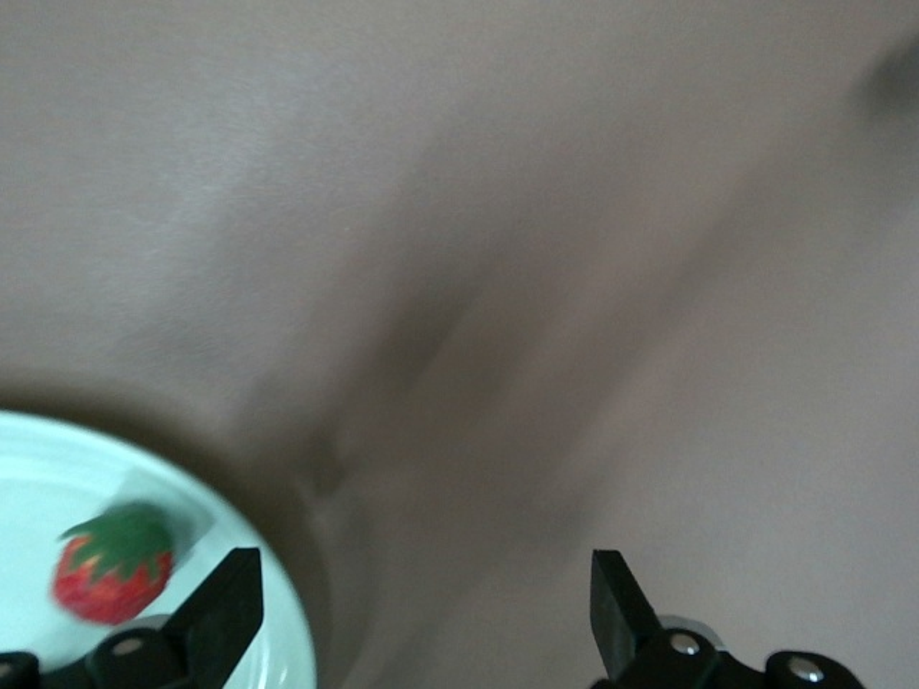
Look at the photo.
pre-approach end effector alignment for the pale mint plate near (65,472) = 4 inches left, then 1 inch up
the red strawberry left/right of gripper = left
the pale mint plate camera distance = 7 inches
